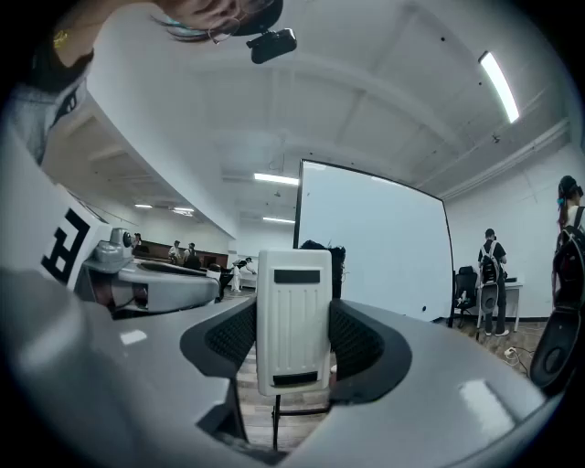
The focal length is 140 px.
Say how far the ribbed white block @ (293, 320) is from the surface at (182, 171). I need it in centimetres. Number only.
313.2
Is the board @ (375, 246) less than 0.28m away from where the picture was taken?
no
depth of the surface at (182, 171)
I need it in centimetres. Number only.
206.1
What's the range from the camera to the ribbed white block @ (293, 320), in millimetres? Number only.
85
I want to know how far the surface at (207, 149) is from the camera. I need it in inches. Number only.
97.4
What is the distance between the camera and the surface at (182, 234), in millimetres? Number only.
4636
